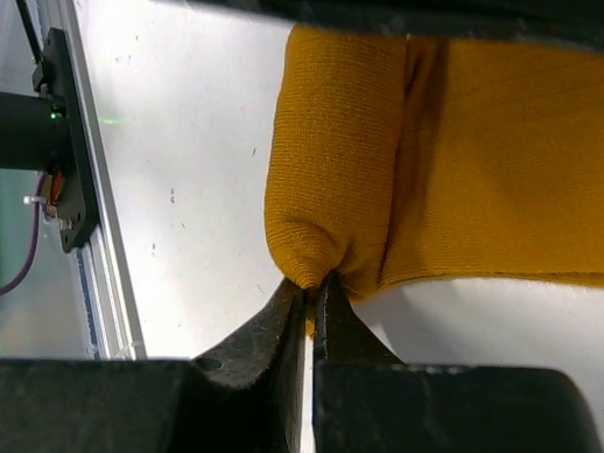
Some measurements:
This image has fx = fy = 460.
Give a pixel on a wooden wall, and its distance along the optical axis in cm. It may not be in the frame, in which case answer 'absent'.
absent
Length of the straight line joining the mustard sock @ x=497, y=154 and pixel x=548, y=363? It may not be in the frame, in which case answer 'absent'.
5.6 centimeters.
